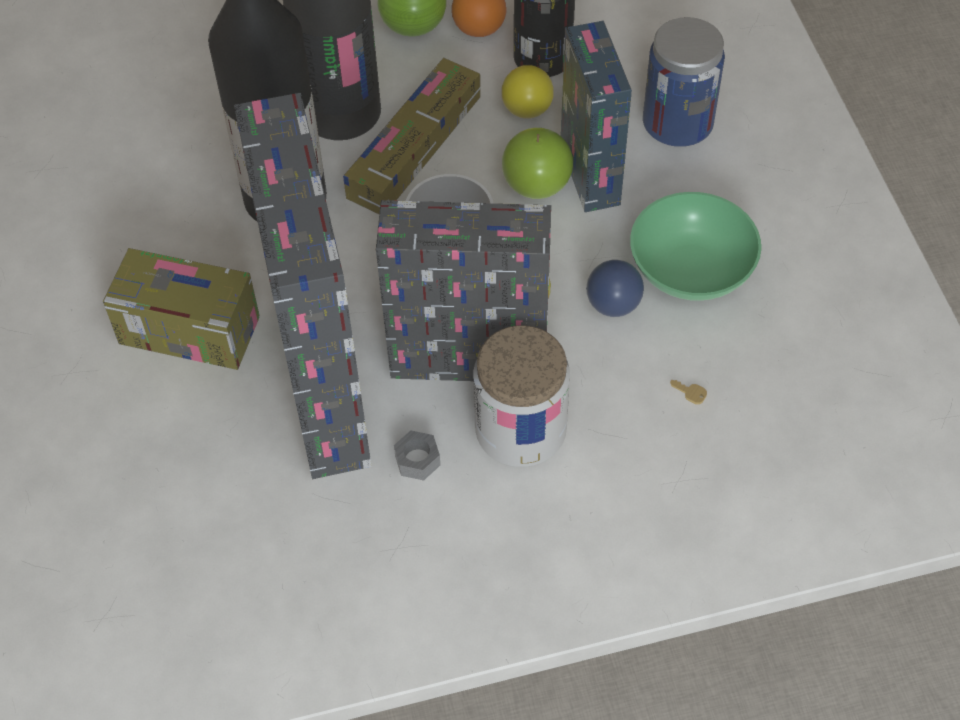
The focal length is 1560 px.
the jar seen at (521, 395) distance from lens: 1.4 m
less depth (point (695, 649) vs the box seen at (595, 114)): the box seen at (595, 114)
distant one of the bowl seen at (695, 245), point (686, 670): point (686, 670)
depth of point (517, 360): 1.4 m
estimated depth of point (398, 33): 1.8 m
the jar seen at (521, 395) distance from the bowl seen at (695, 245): 0.3 m
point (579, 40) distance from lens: 1.5 m
